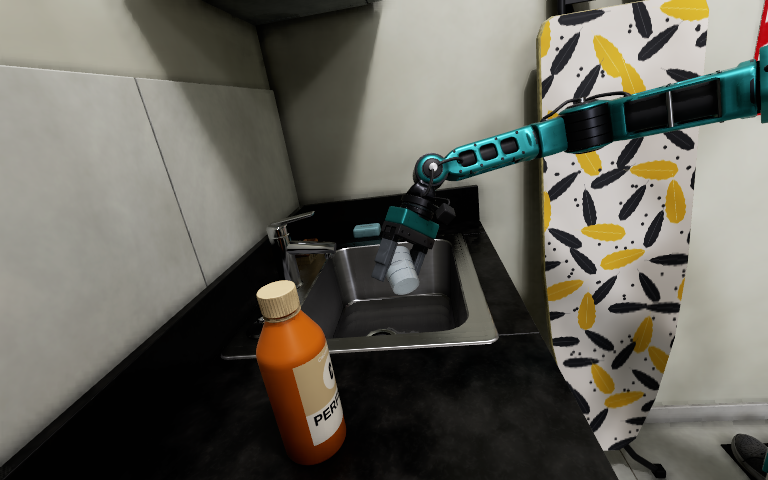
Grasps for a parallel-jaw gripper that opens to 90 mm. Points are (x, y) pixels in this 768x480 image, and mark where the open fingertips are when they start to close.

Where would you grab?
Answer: [[253, 330], [313, 310]]

